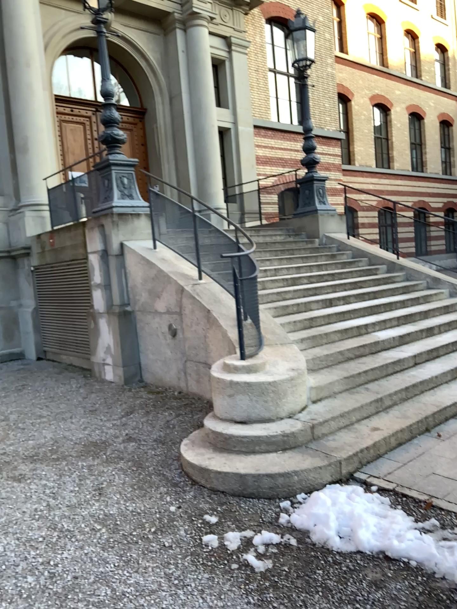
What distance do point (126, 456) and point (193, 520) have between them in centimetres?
117

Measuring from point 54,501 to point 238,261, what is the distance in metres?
2.25

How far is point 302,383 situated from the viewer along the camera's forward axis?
4.30 meters

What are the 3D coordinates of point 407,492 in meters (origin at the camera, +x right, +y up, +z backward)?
(1.15, -1.25, -3.26)

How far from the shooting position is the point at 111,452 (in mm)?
4227

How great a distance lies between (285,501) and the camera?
3262 millimetres

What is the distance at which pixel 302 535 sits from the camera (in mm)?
2887

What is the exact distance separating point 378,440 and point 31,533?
2.50 metres

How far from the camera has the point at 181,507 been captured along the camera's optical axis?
3.30 meters

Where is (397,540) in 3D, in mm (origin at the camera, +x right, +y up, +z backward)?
(917, -1307, -2738)

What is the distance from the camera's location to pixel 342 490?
10.8ft

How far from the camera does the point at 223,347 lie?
16.2 feet

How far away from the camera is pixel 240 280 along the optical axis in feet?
13.9

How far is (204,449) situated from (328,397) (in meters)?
1.21

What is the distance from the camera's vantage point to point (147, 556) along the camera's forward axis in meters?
2.79

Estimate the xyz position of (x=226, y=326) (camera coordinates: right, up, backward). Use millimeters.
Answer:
(-13, -273, -4926)

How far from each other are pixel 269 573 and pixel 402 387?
261 centimetres
